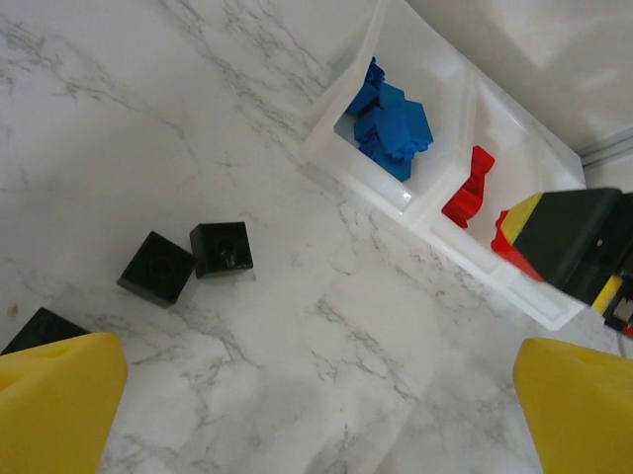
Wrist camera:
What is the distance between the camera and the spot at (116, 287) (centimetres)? 22.2cm
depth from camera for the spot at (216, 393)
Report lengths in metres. 0.236m
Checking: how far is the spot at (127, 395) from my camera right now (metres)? 0.208m
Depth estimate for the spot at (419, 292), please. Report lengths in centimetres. 36.7cm
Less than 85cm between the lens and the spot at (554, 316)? Yes
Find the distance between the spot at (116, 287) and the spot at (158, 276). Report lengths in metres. 0.029m
